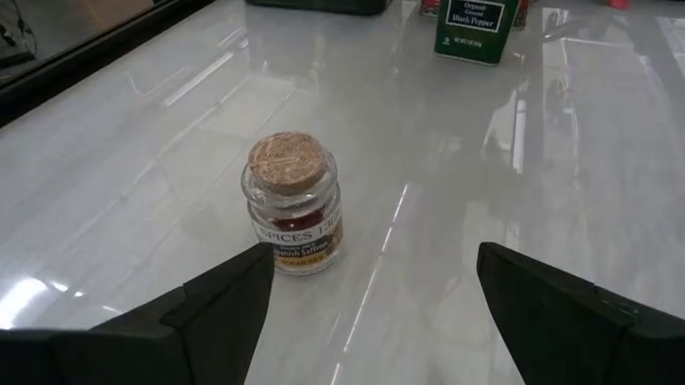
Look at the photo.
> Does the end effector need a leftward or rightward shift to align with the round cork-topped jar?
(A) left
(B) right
(A) left
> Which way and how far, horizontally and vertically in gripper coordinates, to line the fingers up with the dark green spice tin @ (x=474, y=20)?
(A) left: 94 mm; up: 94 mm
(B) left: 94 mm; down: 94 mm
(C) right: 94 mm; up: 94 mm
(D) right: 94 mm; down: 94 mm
(C) right: 94 mm; up: 94 mm
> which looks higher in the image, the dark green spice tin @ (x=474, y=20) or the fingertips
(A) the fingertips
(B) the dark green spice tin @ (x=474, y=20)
(B) the dark green spice tin @ (x=474, y=20)
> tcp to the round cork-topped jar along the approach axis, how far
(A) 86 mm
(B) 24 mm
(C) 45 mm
(B) 24 mm
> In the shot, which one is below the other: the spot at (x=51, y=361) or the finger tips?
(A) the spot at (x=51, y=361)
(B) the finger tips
(A) the spot at (x=51, y=361)
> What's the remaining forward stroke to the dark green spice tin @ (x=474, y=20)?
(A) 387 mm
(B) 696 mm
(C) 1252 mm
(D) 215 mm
(D) 215 mm
